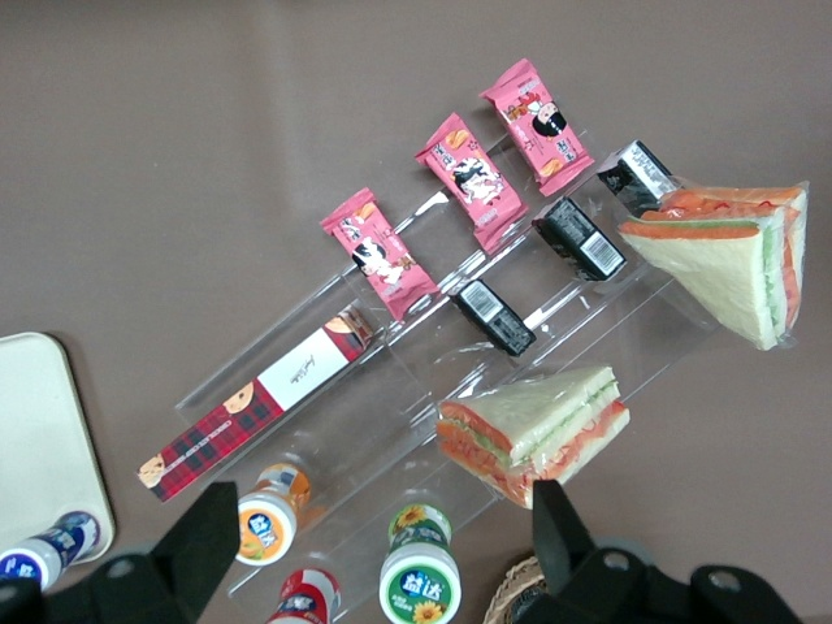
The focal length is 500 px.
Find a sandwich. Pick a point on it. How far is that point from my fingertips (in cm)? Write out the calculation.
Where the fingertips would meet: at (390, 484), depth ≈ 15.5 cm
Sandwich: at (518, 434), depth ≈ 30.5 cm
Forward = object depth - fingertip depth = 30.5 - 15.5 = 15.0 cm
Right of the fingertips ≈ 6.8 cm
Down from the fingertips ≈ 2.1 cm
Total distance = √(forward² + right² + down²) = √(15.0² + 6.8² + 2.1²) = 16.6 cm
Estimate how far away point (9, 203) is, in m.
0.55
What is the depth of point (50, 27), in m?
0.53
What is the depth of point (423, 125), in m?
0.54
